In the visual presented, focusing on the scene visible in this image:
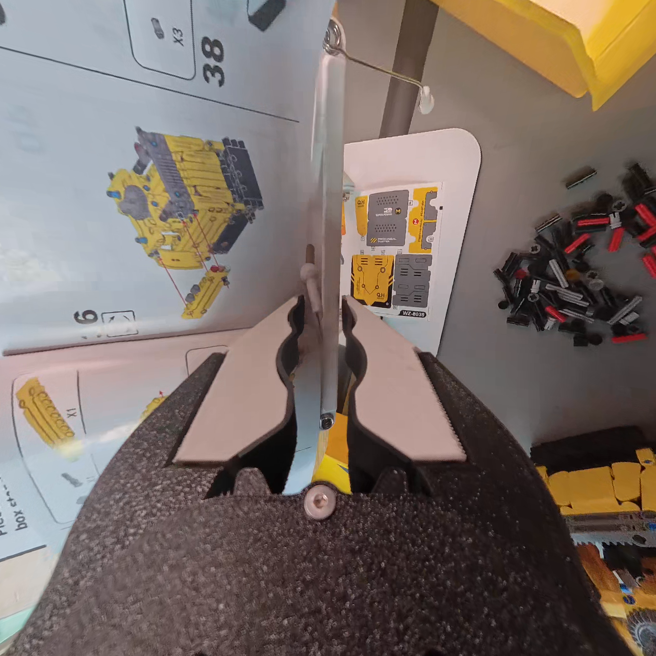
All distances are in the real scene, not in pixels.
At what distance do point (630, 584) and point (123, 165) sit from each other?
0.336 metres

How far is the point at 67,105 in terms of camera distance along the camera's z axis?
89 millimetres

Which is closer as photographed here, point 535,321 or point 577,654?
point 577,654

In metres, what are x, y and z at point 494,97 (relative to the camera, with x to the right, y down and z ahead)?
(0.130, -0.180, 0.215)

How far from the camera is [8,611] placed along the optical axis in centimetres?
13.1

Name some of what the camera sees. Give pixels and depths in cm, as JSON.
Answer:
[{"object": "booklet", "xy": [160, 177], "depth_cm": 10.8}, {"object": "sticker sheet", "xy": [397, 248], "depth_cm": 27.6}, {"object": "white-tipped page-holder pin", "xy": [309, 276], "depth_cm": 14.5}]

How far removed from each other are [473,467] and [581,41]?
0.609 ft

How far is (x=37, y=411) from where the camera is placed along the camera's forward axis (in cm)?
10.3

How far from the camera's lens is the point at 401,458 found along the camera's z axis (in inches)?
2.52

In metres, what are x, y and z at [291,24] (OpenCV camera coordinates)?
(-0.014, -0.117, 0.106)

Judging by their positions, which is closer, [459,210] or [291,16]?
[291,16]

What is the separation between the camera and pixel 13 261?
100 millimetres

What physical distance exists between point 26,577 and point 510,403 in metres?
0.338

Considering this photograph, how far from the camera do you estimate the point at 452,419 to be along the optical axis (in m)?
0.073

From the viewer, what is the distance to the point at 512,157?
216 millimetres

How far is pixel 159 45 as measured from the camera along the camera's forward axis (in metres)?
0.092

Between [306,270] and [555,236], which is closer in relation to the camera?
[306,270]

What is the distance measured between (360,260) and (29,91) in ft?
0.832
